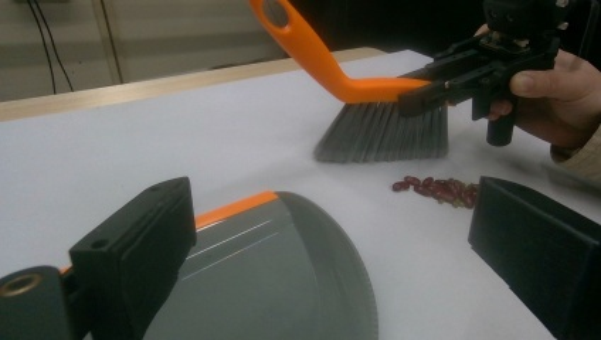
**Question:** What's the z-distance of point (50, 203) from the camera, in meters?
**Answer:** 0.211

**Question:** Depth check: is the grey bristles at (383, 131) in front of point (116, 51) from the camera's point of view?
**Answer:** Yes.

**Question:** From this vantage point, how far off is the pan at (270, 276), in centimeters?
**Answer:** 18.4

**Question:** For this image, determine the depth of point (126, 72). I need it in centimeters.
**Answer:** 131.5

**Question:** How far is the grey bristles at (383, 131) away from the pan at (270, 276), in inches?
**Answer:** 8.2

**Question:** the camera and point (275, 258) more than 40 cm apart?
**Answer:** No.

